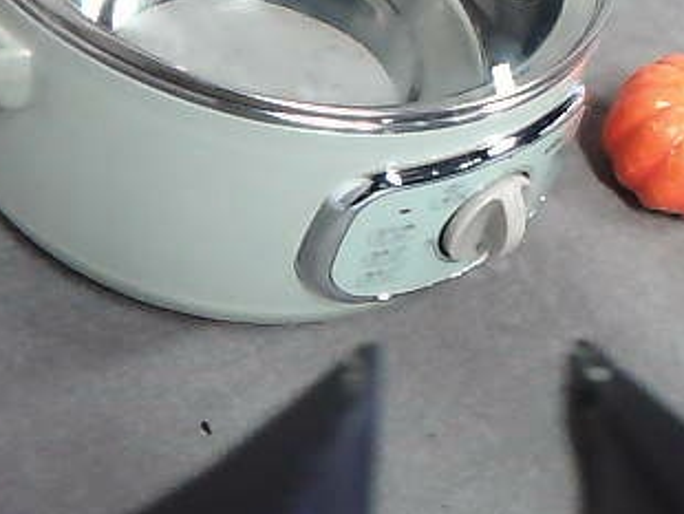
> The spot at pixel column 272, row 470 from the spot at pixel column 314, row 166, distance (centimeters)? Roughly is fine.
19 cm
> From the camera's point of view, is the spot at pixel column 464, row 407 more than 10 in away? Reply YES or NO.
YES
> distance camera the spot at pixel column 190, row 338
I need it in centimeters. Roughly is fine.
40 cm
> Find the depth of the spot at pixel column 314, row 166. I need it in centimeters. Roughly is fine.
30 cm
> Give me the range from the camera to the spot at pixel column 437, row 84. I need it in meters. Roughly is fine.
0.45 m
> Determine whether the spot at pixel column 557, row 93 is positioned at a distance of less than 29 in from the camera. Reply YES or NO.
YES
